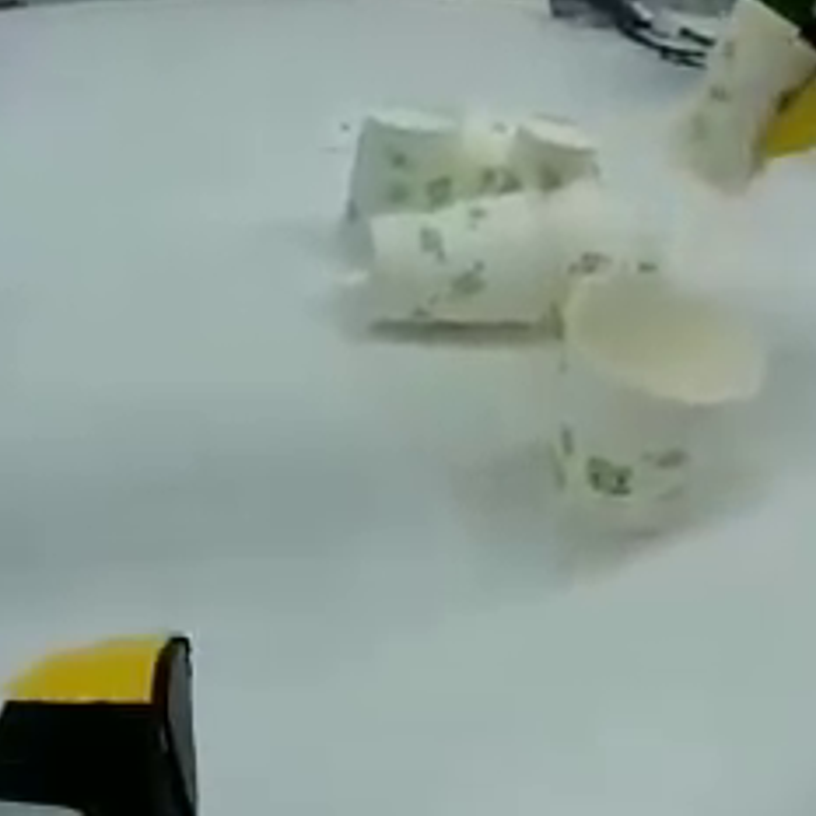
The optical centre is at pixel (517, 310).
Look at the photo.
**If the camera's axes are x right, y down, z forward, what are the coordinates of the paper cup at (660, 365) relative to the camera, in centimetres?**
(5.1, 2.3, 25.6)

